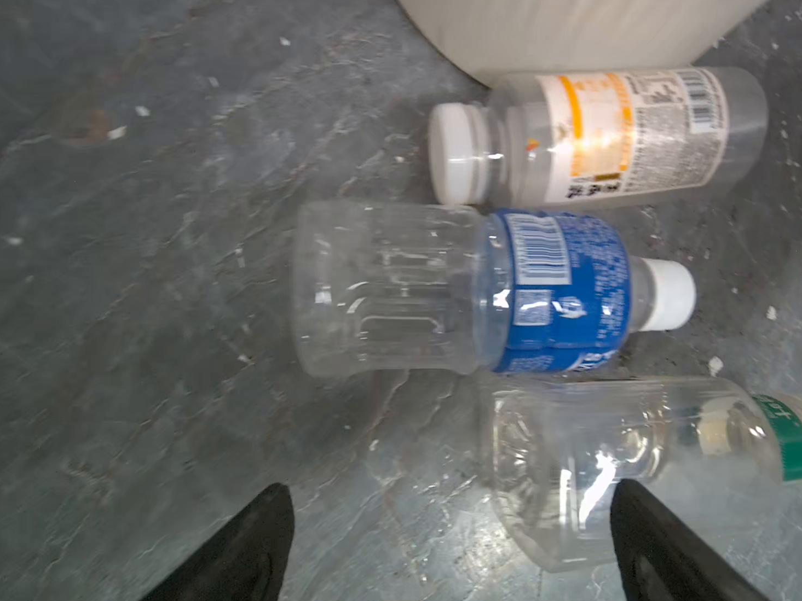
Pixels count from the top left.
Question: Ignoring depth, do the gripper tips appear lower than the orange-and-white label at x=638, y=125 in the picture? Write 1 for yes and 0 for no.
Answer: 1.

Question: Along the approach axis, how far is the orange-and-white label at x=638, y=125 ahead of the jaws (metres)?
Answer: 0.101 metres.

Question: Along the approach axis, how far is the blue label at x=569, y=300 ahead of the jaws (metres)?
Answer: 0.052 metres.

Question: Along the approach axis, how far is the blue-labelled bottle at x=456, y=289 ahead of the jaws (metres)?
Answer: 0.051 metres.

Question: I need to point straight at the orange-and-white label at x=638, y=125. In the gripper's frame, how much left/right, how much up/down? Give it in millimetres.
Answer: Right by 77 millimetres, then up by 79 millimetres.

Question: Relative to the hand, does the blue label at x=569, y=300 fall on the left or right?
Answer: Right.

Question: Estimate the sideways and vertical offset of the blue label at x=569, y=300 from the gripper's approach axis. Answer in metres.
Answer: Right by 0.041 metres, then up by 0.030 metres.

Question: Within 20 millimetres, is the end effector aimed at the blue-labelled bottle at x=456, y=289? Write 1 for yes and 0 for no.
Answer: 0

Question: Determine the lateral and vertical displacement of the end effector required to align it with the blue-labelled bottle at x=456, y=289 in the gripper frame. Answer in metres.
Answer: Right by 0.002 metres, then up by 0.035 metres.

